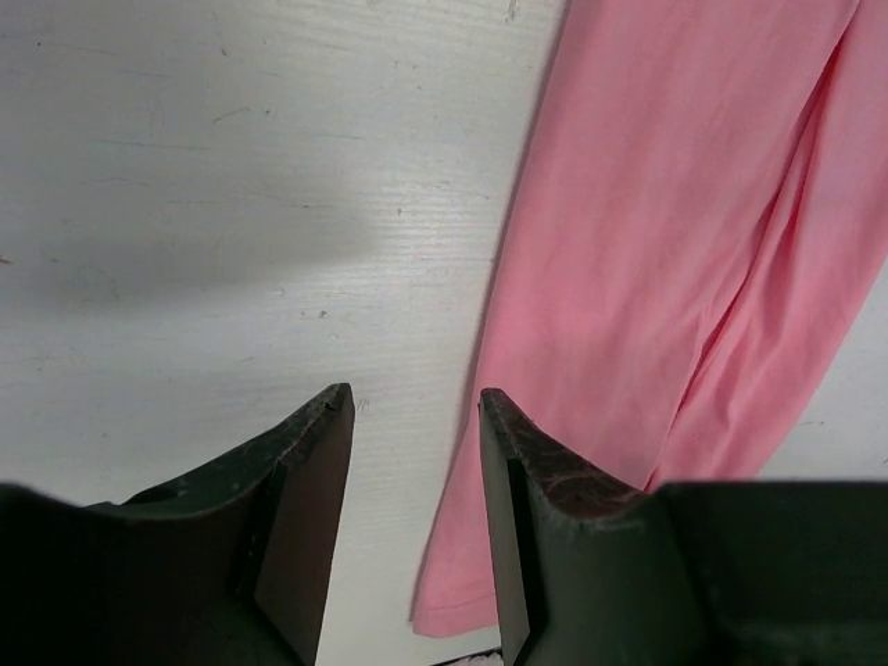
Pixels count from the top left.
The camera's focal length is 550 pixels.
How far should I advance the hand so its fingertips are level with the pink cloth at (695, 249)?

101 millimetres

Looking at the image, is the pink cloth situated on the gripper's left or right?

Right

